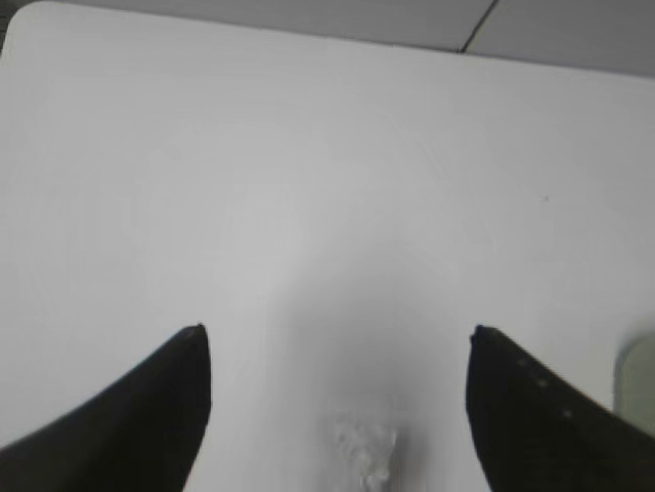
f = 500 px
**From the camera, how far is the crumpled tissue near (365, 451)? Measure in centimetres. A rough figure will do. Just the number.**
36

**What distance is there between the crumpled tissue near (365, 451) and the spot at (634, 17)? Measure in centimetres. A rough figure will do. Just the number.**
36

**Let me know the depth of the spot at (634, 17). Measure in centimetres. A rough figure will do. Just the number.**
36

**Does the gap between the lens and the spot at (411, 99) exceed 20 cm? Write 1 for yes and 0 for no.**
1

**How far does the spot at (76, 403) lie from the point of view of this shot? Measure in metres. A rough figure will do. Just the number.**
0.38

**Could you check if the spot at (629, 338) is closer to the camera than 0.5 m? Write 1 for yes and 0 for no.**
1

